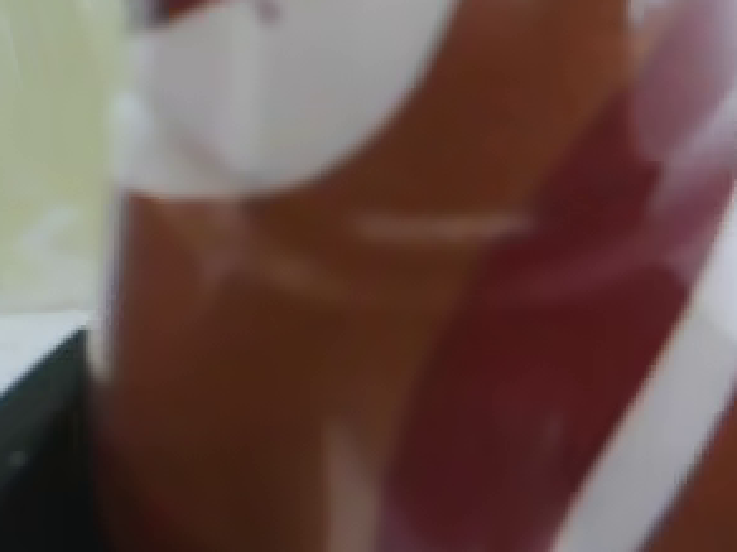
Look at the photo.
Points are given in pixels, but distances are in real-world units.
<question>Please estimate how far point (x=71, y=477) lies from point (x=59, y=170).</question>
<answer>8 cm.</answer>
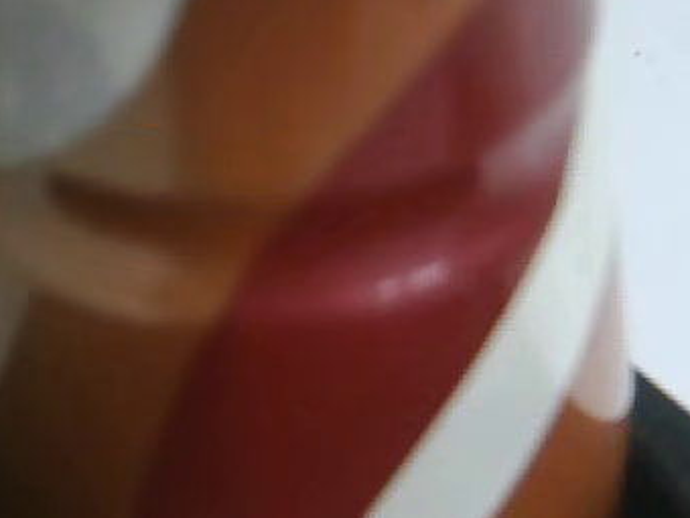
<question>Please estimate how far point (x=678, y=319) lies from point (x=662, y=445).</question>
<answer>39 cm.</answer>
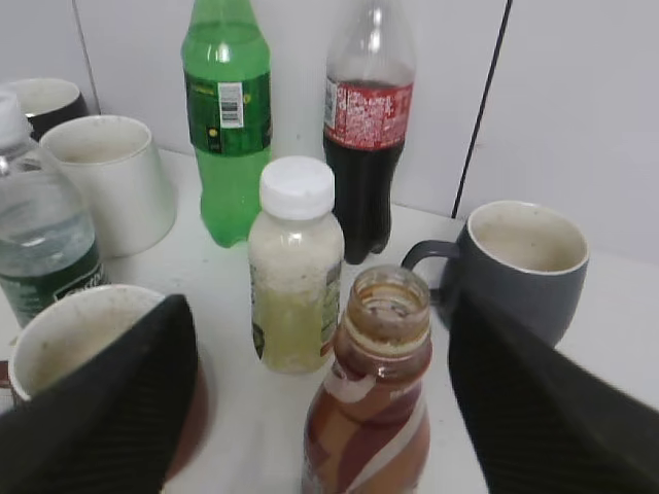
<question>Please estimate how far point (x=74, y=47) lies from the coffee at (x=371, y=413).</question>
<answer>49 cm.</answer>
